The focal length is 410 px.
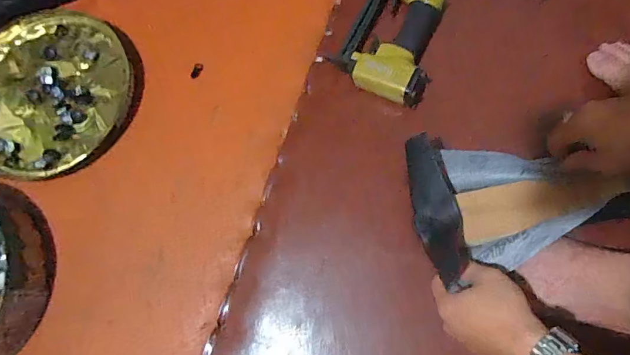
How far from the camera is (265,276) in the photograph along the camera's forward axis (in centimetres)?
53.3

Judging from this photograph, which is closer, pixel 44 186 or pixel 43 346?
pixel 43 346

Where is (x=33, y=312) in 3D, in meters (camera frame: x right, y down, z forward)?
(-0.342, 0.167, 0.536)

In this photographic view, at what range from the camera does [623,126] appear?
16.13 inches

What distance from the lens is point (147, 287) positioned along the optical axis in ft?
1.77

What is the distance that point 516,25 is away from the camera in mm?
593

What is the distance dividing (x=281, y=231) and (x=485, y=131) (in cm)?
30.8

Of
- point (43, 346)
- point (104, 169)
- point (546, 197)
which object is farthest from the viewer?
point (104, 169)

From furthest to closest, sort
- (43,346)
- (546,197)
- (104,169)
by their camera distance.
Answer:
(104,169) > (43,346) > (546,197)

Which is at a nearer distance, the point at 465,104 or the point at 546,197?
the point at 546,197

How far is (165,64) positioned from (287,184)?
261 mm

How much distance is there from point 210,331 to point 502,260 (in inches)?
14.40

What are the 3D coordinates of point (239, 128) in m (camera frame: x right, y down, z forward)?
(-0.109, -0.071, 0.623)

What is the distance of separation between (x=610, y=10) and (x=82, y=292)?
2.670 ft

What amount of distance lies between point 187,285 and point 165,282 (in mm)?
28

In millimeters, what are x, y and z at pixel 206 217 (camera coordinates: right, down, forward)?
(-143, 55, 569)

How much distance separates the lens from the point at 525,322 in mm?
355

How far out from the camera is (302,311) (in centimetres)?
51.1

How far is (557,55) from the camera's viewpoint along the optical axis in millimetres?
568

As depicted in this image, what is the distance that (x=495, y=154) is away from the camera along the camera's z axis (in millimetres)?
488

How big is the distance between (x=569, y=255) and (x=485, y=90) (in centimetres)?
25.7

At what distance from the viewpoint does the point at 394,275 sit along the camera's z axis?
504mm
